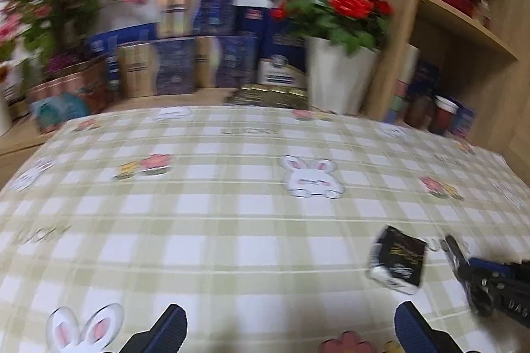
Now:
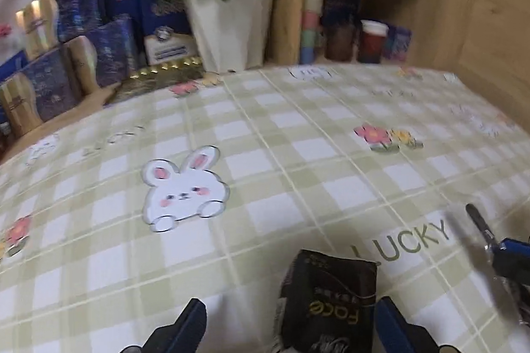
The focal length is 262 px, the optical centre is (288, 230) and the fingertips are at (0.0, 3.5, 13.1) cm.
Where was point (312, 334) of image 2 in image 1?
[394, 261]
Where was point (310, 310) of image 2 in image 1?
[391, 251]
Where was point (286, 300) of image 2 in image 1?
[382, 244]
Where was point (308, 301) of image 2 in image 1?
[391, 247]
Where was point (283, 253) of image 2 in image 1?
[375, 228]
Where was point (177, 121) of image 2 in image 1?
[301, 136]
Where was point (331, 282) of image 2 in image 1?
[403, 243]
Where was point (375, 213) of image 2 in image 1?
[427, 226]
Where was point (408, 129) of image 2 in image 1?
[455, 187]
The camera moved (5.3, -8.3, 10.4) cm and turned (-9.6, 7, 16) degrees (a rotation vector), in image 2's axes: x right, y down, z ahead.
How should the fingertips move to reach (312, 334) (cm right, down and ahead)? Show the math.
In image 1: (394, 261)
Lens distortion: small
Corrected for the turn = (394, 261) rotated by (9.6, -7, -16) degrees = (357, 192)
Shift in y = 192 - 334 = -142 px
Pixels from centre = 192 - 230 = -38 px
Depth = (focal length · move down - pixels from centre · move ahead) / shift = (262 · (-8.3) - (-38) · 10.4) / (-142) = (-2174.6 - (-395.2)) / (-142) = -1779.4 / (-142) = 12.5 cm
Right of the camera ≈ 1.2 cm
Down from the camera ≈ 5.3 cm
Offset = (right, down, depth) - fingertips = (1.2, 5.3, 12.5) - (0.0, 3.5, 13.1) = (1.2, 1.8, -0.6) cm
Would the fingertips close on that exact spot? maybe
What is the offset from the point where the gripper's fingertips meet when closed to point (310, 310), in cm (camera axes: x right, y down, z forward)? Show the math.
In image 1: (391, 251)
Lens distortion: small
Corrected for the turn = (391, 251) rotated by (9.6, -7, -16) degrees = (352, 184)
Shift in y = 184 - 310 = -126 px
Pixels from centre = 184 - 230 = -46 px
Depth = (focal length · move down - pixels from centre · move ahead) / shift = (262 · (-8.3) - (-46) · 10.4) / (-126) = (-2174.6 - (-478.4)) / (-126) = -1696.2 / (-126) = 13.5 cm
Right of the camera ≈ 1.2 cm
Down from the camera ≈ 4.3 cm
Offset = (right, down, depth) - fingertips = (1.2, 4.3, 13.5) - (0.0, 3.5, 13.1) = (1.2, 0.8, 0.4) cm
Would the fingertips close on that exact spot? yes
